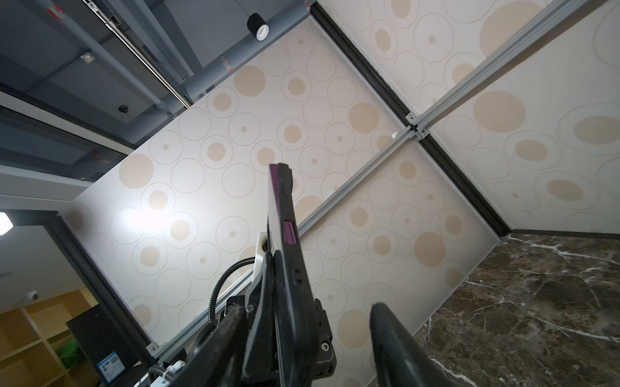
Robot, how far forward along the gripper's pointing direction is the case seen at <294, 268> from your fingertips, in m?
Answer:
It's 0.013 m.
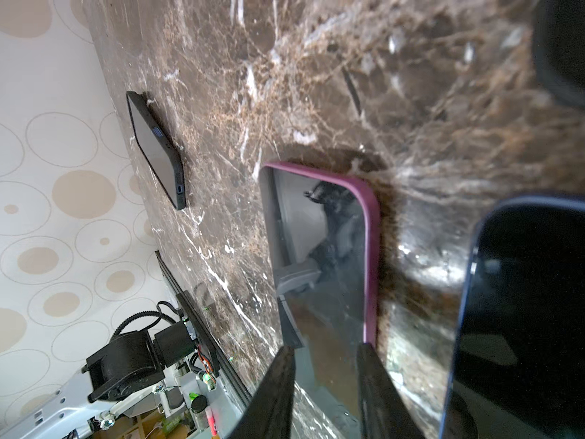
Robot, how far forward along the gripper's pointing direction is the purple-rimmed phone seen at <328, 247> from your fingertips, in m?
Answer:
It's 0.026 m.
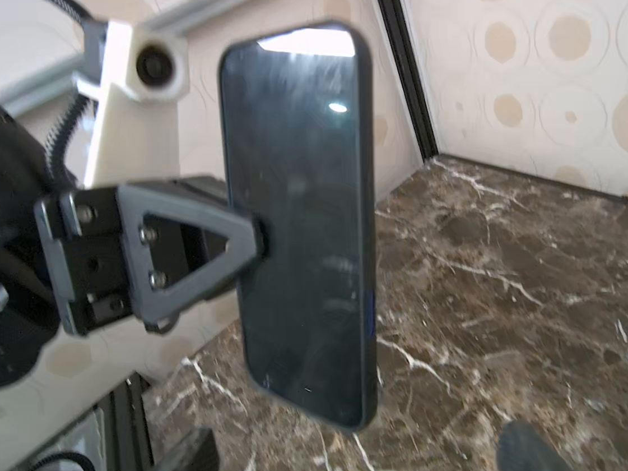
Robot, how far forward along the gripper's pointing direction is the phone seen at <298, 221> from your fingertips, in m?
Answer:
It's 0.074 m.
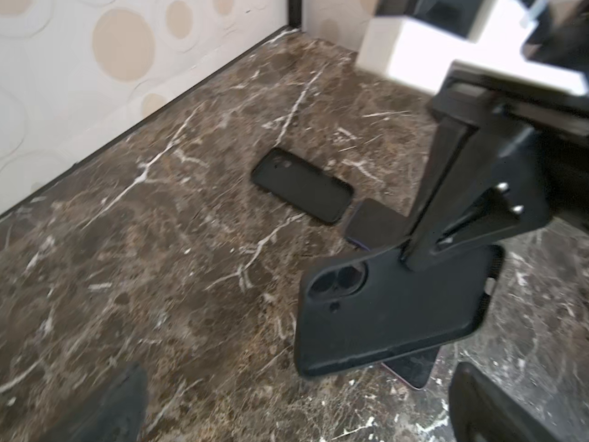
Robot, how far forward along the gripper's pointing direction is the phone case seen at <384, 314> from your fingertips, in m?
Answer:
It's 0.081 m.
